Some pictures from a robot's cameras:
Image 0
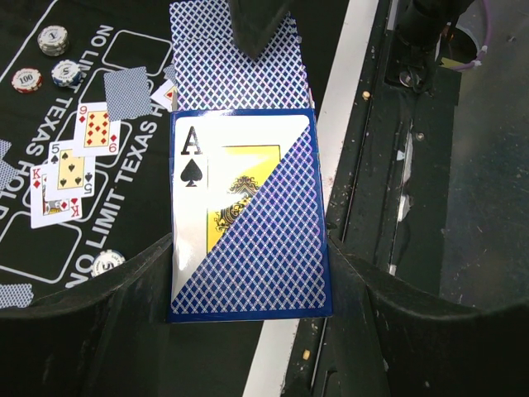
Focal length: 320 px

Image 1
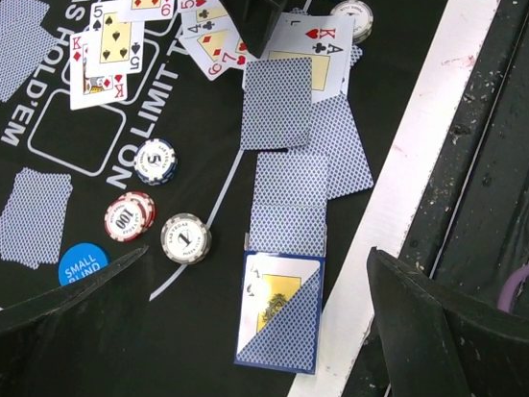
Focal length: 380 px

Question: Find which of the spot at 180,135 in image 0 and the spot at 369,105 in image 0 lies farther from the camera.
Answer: The spot at 369,105 in image 0

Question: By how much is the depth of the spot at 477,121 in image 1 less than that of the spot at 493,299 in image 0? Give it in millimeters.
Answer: 68 mm

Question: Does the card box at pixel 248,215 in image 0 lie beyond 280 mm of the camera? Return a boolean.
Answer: False

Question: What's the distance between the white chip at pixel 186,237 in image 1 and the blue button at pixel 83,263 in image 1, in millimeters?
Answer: 109 mm

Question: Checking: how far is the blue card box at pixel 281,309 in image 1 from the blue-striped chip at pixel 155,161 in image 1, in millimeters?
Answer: 175 mm

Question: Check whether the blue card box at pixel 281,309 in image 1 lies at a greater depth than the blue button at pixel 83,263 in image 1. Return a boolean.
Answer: False

